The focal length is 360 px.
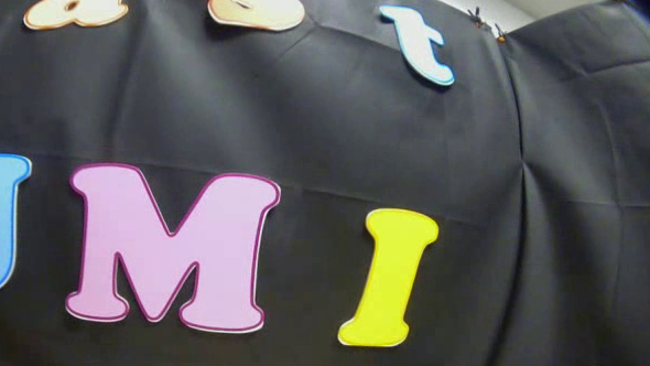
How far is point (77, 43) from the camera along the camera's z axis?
53.1cm

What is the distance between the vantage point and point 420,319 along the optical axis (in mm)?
688

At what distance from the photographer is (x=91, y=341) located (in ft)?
1.513

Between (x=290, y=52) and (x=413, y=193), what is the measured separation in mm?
404

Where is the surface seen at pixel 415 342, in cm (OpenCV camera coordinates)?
(22.1, 36.6, 68.0)

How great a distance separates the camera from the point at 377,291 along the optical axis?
65.7cm

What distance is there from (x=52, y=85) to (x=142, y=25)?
0.741ft

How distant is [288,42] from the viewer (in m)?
0.691

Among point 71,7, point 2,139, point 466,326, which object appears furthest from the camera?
point 466,326

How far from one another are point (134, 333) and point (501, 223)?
86.1 centimetres

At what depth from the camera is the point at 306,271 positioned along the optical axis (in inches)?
24.17

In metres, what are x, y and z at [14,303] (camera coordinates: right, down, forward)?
(-0.549, 0.226, 0.412)

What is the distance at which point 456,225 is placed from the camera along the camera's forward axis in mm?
752

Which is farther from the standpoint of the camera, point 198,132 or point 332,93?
point 332,93

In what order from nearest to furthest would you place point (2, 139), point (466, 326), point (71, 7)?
point (2, 139), point (71, 7), point (466, 326)

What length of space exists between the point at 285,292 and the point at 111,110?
48.9cm

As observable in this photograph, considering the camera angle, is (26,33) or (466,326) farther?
(466,326)

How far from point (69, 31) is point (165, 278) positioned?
0.610 metres

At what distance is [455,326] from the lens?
71.7cm

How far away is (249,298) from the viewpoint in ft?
1.858

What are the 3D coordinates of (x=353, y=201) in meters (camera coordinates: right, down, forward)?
(0.054, 0.037, 0.670)

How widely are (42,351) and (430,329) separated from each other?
2.667 ft
